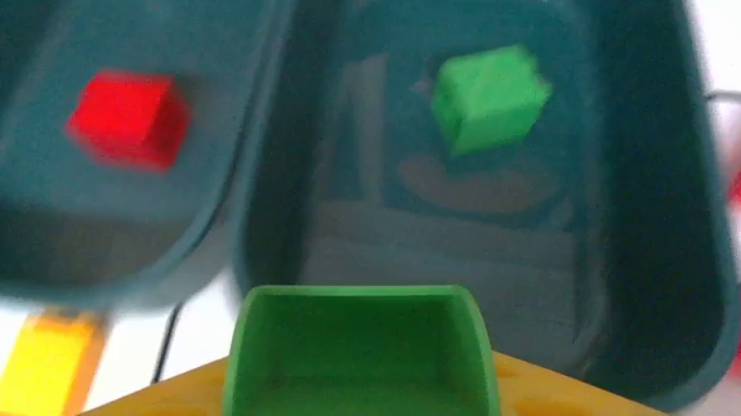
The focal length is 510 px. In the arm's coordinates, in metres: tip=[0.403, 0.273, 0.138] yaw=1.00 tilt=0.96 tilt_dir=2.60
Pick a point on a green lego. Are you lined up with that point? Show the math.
Green lego: pixel (358, 354)
Spot straight below the gripper: (356, 377)
Error right in the image ~ 0.000 m
Error up in the image ~ 0.004 m
Image right, in the arm's axes = (cos(yaw), sin(yaw)) = (cos(1.00), sin(1.00)) = (0.540, 0.841)
Image up, in the arm's axes = (-sin(yaw), cos(yaw)) = (-0.841, 0.540)
Move = error right * image right + error up * image up = 0.000 * (0.540, 0.841) + 0.004 * (-0.841, 0.540) = (-0.003, 0.002) m
Target = tip + move = (0.403, 0.273) + (-0.003, 0.002) = (0.400, 0.275) m
Length of the move = sqrt((-0.003)**2 + 0.002**2) = 0.004 m
Lined up (within 0.02 m)? 0.004 < 0.02, so yes
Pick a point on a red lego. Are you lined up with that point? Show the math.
Red lego: pixel (128, 119)
Spot straight below the gripper: (356, 377)
Error right in the image ~ -0.106 m
Error up in the image ~ 0.127 m
Image right, in the arm's axes = (cos(yaw), sin(yaw)) = (cos(1.00), sin(1.00)) = (0.540, 0.841)
Image up, in the arm's axes = (-sin(yaw), cos(yaw)) = (-0.841, 0.540)
Move = error right * image right + error up * image up = -0.106 * (0.540, 0.841) + 0.127 * (-0.841, 0.540) = (-0.164, -0.021) m
Target = tip + move = (0.403, 0.273) + (-0.164, -0.021) = (0.239, 0.252) m
Length of the move = sqrt((-0.164)**2 + (-0.021)**2) = 0.165 m
Lined up (within 0.02 m)? 0.165 >= 0.02, so no
